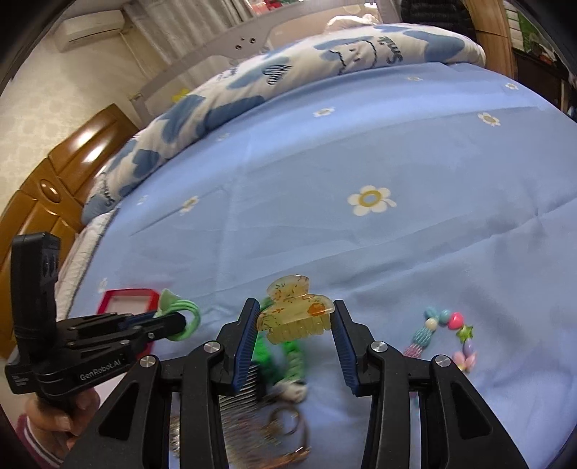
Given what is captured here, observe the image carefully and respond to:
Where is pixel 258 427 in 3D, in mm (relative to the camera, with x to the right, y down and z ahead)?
(-26, 136, 127)

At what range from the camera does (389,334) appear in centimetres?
14.0

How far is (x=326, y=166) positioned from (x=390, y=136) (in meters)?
0.113

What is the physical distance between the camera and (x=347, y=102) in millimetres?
413

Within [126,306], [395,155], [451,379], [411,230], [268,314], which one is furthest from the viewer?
[126,306]

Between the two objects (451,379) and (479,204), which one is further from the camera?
(479,204)

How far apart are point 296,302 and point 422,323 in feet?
0.313

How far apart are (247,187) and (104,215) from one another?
2.519ft

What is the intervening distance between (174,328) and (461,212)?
28.4cm

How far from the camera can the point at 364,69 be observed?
19.77 inches

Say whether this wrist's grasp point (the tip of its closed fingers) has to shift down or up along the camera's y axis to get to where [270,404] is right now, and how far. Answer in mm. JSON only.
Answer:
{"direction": "down", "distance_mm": 81}

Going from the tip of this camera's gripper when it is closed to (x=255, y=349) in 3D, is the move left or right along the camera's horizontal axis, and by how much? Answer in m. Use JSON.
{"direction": "left", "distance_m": 0.031}

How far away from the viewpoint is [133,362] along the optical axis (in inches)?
4.16

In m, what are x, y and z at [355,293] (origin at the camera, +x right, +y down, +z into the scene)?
(0.050, 0.036, 0.171)

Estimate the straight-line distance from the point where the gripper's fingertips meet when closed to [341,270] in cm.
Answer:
7.4

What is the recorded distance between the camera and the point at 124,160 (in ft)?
2.300

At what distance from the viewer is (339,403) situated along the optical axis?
12.3 centimetres

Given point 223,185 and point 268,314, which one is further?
point 223,185

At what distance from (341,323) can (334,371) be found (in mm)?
73

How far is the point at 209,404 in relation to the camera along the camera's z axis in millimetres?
47

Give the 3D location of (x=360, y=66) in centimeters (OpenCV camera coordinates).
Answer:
(20.8, -56.8, 49.9)

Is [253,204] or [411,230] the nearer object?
[411,230]

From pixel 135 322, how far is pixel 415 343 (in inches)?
8.79

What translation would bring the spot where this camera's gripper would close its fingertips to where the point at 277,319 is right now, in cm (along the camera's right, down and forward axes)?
(-1.0, 0.2, -1.5)

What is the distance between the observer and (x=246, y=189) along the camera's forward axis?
329 mm

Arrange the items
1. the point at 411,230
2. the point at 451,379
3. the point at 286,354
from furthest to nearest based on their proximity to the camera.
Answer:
the point at 411,230, the point at 286,354, the point at 451,379

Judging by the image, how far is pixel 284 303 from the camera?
0.389 ft
